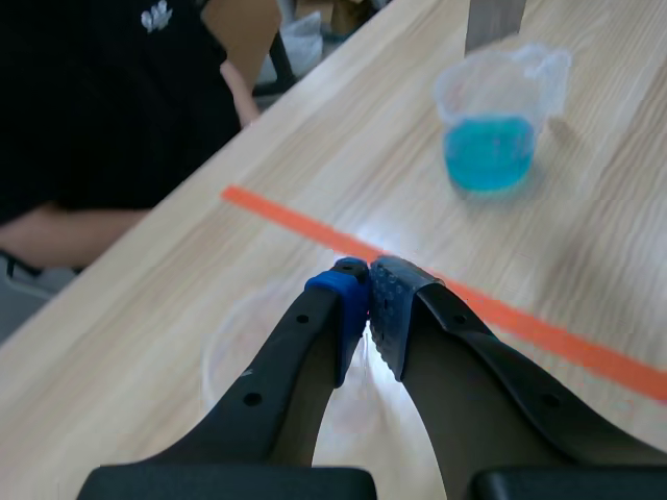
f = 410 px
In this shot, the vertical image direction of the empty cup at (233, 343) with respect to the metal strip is down.
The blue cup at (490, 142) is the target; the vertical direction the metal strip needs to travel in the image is down.
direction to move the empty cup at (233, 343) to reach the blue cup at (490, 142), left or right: right
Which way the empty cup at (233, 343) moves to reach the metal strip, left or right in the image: right.
